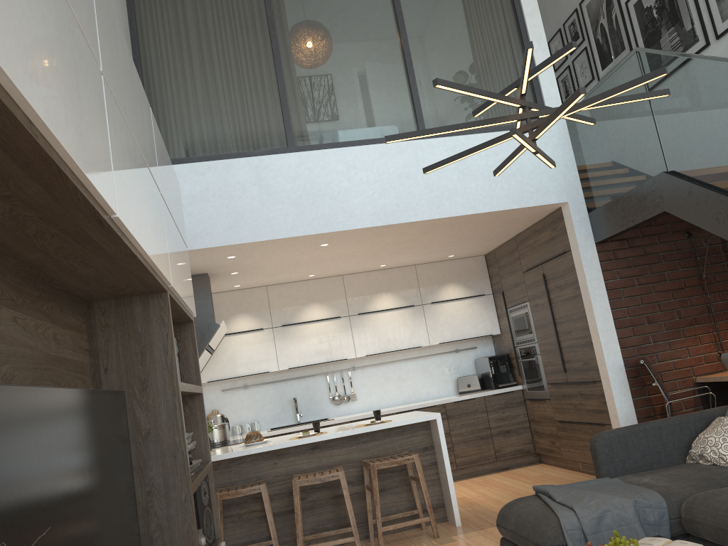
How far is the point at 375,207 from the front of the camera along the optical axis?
203 inches

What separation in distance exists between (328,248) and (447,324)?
2.19 metres

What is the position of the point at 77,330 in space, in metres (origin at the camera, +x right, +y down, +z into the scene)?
(-1.04, 0.21, 2.30)

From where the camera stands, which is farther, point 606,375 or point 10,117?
point 606,375

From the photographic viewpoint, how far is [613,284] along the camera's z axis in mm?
5372

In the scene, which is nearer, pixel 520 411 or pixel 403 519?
pixel 403 519

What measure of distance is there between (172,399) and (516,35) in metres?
4.76

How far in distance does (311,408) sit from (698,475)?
448cm

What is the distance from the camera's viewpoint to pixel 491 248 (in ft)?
23.3

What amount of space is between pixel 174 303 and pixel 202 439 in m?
0.92

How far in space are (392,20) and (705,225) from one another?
312 centimetres

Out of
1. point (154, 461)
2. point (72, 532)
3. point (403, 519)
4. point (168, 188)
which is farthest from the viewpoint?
point (403, 519)

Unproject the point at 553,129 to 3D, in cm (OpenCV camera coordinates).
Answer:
(167, -126, 557)

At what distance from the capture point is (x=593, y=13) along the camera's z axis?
6.96 m

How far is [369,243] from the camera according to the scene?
574 centimetres

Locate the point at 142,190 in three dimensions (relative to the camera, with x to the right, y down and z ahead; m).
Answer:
(-0.72, -0.27, 2.06)

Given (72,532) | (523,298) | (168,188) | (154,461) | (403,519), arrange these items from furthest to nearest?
(523,298), (403,519), (168,188), (154,461), (72,532)

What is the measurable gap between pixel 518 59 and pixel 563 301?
2.23 m

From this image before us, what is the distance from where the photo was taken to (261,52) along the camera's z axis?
5.32 metres

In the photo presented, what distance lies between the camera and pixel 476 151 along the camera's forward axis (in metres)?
2.76

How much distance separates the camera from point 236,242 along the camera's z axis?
4.93 m

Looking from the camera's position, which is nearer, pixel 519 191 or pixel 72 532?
pixel 72 532

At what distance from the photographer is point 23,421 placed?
1.29 meters
